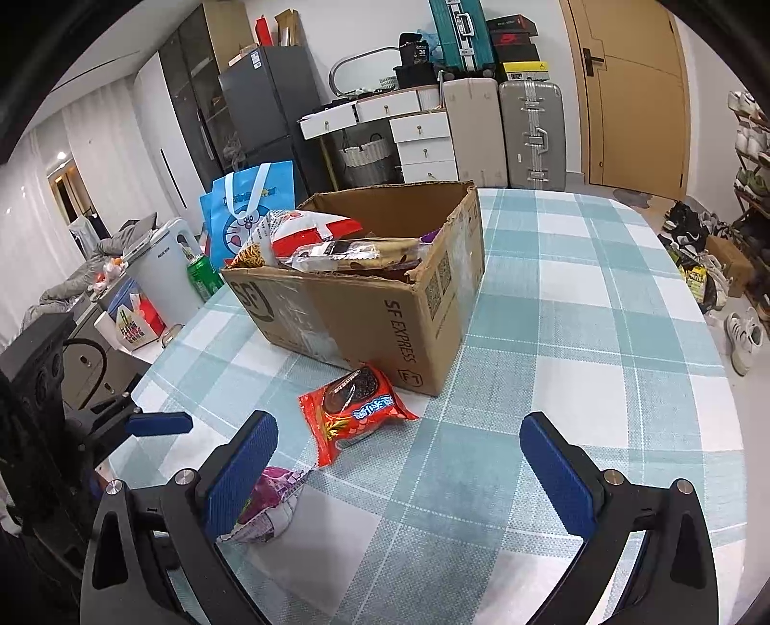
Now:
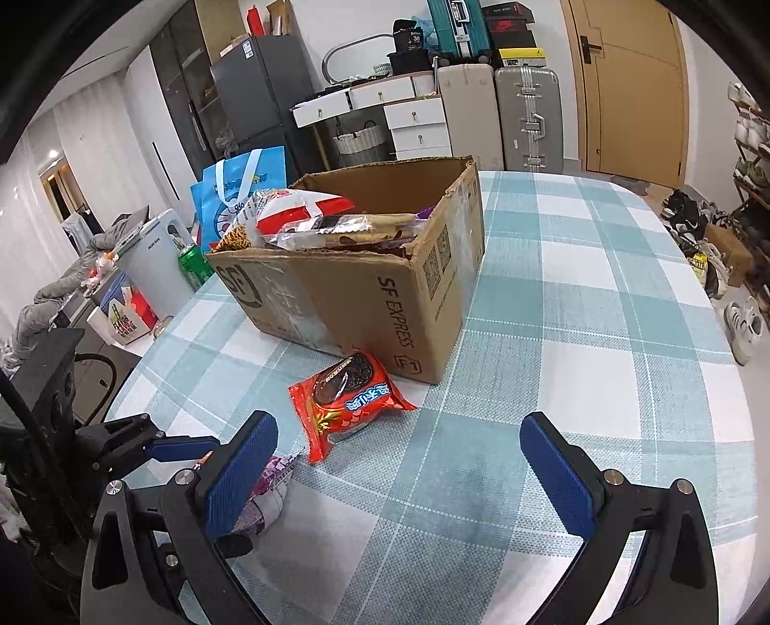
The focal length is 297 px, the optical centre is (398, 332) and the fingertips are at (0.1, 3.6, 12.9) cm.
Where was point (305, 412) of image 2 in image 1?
[314, 421]
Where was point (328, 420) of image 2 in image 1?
[336, 427]
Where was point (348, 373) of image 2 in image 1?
[356, 385]
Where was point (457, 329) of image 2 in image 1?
[456, 345]
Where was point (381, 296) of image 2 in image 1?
[387, 317]
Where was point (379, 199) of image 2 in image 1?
[386, 221]
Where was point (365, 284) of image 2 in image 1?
[372, 306]
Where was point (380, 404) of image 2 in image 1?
[384, 413]
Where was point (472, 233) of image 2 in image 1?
[472, 255]
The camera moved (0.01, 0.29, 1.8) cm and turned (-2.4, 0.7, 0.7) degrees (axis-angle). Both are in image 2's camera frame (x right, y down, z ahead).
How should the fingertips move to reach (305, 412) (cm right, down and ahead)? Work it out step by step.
Match in image 1: (314, 421)
Lens distortion: small
Corrected for the turn = (314, 421) rotated by (2.4, -0.7, -0.7) degrees = (312, 409)
Shift in x = 312 - 305 = 7 px, too small to triangulate
Estimated depth ≈ 20.5 cm
Right of the camera ≈ -6.9 cm
Down from the camera ≈ 5.9 cm
Offset = (right, down, depth) - fingertips = (-6.9, 5.9, 20.5) - (0.1, 3.6, 12.9) = (-7.0, 2.3, 7.6) cm
Would closing now pinch that exact spot? no
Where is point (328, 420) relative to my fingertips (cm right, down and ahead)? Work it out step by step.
Match in image 1: (336, 427)
Lens distortion: small
Corrected for the turn = (336, 427) rotated by (2.4, -0.7, -0.7) degrees = (334, 414)
Shift in x = 334 - 328 = 6 px, too small to triangulate
Estimated depth ≈ 18.2 cm
Right of the camera ≈ -4.5 cm
Down from the camera ≈ 5.7 cm
Offset = (right, down, depth) - fingertips = (-4.5, 5.7, 18.2) - (0.1, 3.6, 12.9) = (-4.6, 2.1, 5.3) cm
Would closing now pinch that exact spot? no
